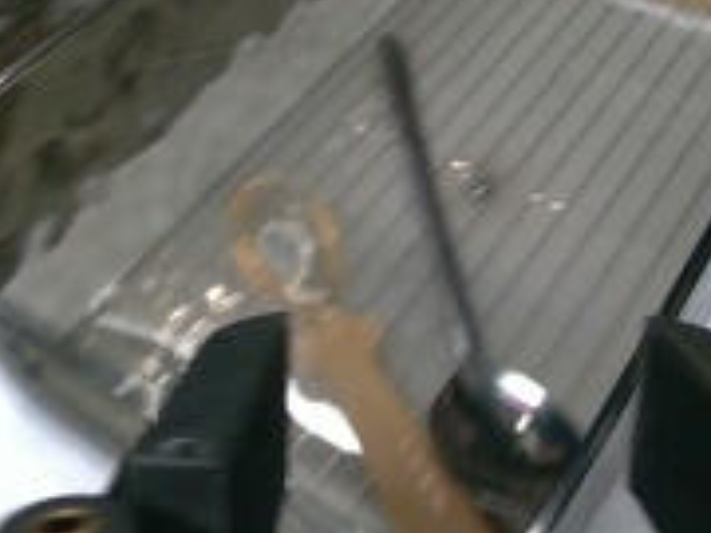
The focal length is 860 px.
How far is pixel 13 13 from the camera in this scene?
0.741ft

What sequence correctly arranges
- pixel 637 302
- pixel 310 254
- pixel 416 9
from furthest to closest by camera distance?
pixel 416 9
pixel 310 254
pixel 637 302

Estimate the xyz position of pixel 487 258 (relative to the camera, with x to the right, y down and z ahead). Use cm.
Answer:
(3.8, -0.2, 24.7)

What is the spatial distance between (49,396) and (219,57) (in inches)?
4.41

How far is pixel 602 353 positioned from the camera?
224 mm

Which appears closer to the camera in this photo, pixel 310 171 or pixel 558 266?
pixel 558 266

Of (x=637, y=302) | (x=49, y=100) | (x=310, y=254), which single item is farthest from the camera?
(x=310, y=254)

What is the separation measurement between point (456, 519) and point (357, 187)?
0.370 feet

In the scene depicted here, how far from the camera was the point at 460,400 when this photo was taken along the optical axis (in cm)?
21.4

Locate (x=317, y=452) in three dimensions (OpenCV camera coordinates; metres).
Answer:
(-0.009, 0.047, 0.216)

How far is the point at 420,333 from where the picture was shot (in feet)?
0.768

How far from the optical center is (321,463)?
0.700ft

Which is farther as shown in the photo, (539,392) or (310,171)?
(310,171)

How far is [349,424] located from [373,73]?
135 millimetres

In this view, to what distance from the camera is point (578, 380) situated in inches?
8.66

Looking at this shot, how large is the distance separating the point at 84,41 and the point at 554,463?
0.152 metres

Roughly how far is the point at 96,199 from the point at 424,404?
0.105 m

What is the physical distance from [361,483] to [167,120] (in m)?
0.116

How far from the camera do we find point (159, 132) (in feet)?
0.812

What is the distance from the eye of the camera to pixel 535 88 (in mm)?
288

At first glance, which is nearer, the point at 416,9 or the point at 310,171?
the point at 310,171

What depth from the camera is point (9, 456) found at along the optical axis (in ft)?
0.740

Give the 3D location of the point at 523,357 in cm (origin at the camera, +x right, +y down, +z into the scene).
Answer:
(4.5, 2.4, 22.6)
